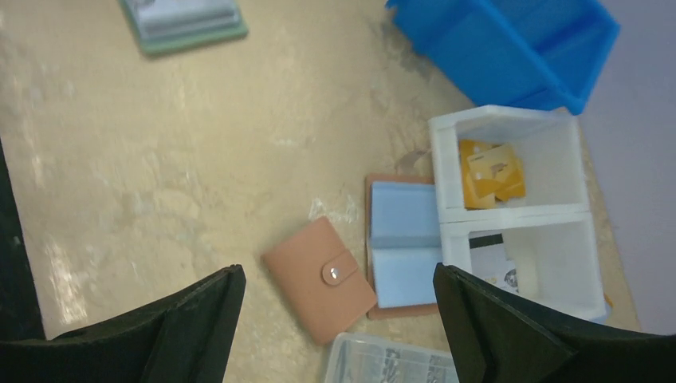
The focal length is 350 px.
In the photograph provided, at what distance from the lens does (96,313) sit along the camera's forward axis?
28.7cm

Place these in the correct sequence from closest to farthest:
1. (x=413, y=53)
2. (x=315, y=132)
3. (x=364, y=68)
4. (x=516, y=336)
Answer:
(x=516, y=336), (x=315, y=132), (x=364, y=68), (x=413, y=53)

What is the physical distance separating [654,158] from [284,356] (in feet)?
1.79

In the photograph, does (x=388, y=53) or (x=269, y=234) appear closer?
(x=269, y=234)

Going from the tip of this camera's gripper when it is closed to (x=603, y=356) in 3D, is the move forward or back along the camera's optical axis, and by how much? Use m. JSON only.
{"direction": "back", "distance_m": 0.095}

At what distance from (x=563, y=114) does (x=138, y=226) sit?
0.47 metres

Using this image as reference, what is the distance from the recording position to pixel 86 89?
0.30m

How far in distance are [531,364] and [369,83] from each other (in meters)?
0.38

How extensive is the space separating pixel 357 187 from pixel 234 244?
14.4 centimetres

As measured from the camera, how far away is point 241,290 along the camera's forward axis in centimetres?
14.3

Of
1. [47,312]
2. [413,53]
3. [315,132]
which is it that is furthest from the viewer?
[413,53]

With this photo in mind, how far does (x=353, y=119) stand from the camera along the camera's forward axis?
0.40 metres

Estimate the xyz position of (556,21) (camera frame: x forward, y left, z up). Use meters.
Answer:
(0.444, -0.275, 0.227)

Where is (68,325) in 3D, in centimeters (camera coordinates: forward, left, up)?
(27.9, 22.6, -10.5)

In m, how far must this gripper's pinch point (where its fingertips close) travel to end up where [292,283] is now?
0.19

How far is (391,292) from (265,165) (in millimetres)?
186

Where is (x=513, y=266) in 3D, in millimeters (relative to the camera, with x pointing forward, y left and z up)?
(445, -219, -91)

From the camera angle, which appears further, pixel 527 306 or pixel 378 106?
pixel 378 106

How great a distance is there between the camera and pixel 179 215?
0.32 m

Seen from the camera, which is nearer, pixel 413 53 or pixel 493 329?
pixel 493 329

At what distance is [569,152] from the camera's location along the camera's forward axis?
41.6 cm

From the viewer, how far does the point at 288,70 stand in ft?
1.24

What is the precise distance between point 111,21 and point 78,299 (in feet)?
0.82

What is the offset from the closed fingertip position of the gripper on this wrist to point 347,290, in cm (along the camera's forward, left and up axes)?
(19.2, -0.5, -6.6)

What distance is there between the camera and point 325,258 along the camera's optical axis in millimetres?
336

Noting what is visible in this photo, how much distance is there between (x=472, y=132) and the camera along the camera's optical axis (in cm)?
41.4

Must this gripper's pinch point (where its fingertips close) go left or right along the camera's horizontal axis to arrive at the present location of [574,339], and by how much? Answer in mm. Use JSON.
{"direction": "right", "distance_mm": 43}
